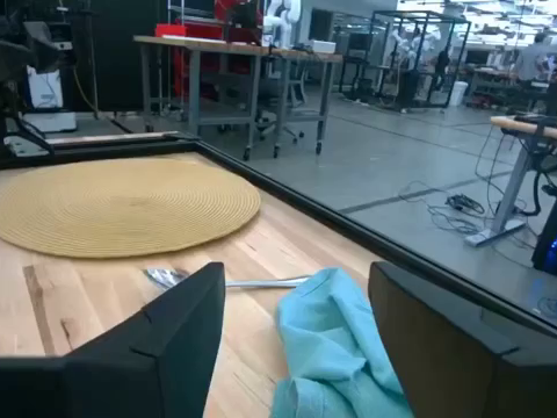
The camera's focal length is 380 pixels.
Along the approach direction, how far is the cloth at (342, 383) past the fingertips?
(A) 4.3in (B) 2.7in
B
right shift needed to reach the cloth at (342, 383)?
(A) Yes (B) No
A
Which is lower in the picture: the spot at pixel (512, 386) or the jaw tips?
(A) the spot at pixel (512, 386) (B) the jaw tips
A
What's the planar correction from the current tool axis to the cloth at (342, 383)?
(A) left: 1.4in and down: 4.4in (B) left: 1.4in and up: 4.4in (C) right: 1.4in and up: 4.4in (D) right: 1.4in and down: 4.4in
D
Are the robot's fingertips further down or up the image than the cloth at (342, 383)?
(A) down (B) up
B
